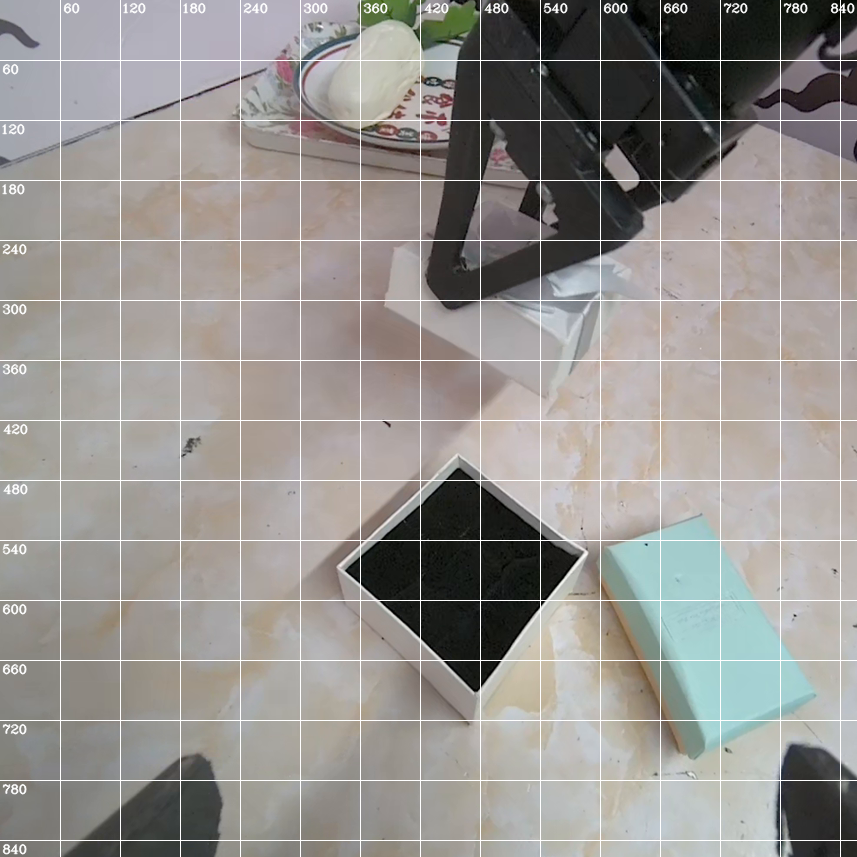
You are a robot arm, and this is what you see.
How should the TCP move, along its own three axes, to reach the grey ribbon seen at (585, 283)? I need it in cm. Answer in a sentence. Relative to the jaws and in their own frame, the grey ribbon seen at (585, 283) is 3.3 centimeters right, 4.5 centimeters up and 14.9 centimeters forward.
